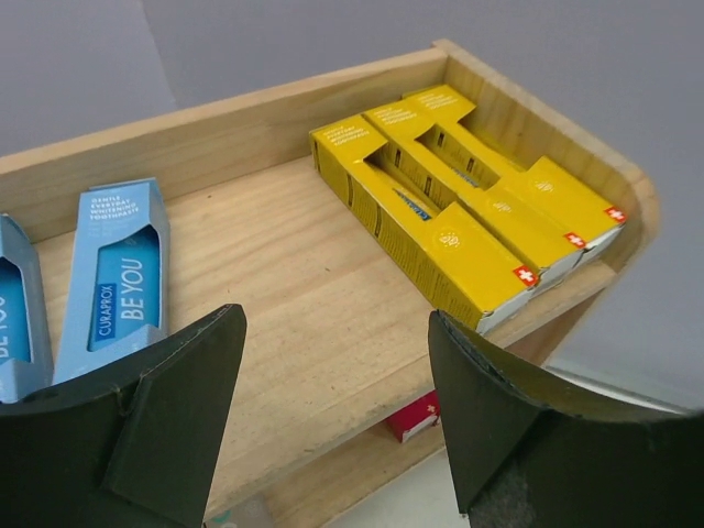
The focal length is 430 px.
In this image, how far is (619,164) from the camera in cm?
23.2

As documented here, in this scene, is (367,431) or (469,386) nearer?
(469,386)

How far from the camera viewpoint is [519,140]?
27.6 cm

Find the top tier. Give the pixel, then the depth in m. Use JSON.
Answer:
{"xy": [275, 285], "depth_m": 0.241}

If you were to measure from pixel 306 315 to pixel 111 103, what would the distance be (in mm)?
376

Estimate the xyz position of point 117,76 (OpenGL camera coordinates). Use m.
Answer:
(-0.245, 0.203, -0.451)

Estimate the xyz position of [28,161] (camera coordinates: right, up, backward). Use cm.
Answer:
(-16.8, 5.6, -22.3)

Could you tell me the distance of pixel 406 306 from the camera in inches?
9.23

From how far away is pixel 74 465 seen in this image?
0.060m

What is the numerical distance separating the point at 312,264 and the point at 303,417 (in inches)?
3.49

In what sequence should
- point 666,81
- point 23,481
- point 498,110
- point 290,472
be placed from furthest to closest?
1. point 666,81
2. point 498,110
3. point 290,472
4. point 23,481

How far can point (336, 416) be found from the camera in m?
0.197

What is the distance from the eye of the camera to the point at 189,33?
464 mm

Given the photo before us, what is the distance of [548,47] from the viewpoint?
1.197 ft

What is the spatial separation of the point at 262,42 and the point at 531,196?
342 mm

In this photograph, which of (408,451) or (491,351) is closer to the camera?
(491,351)

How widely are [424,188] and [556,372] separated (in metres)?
0.550

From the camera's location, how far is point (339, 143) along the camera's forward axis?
26.4 cm
